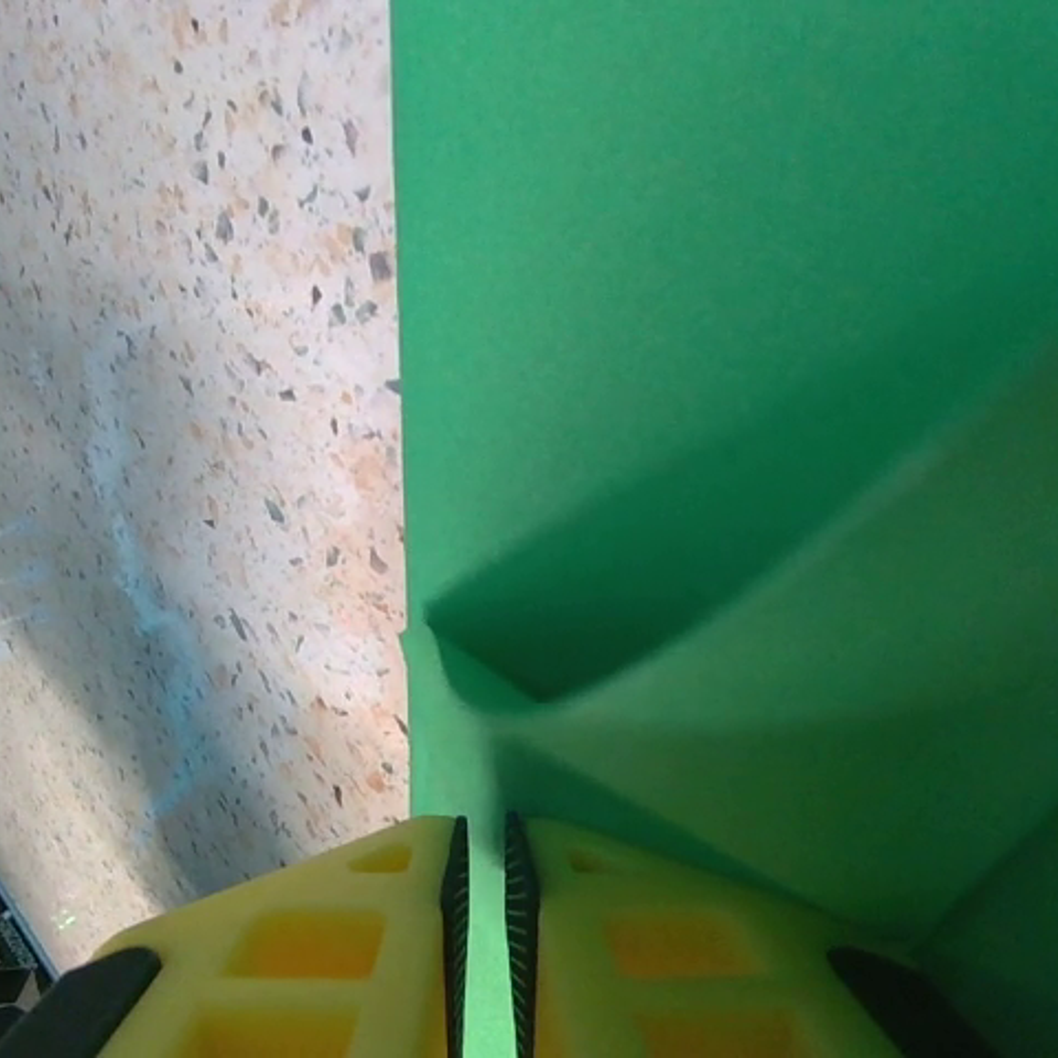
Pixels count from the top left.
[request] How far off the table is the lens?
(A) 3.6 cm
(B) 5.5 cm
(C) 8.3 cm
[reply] (B) 5.5 cm
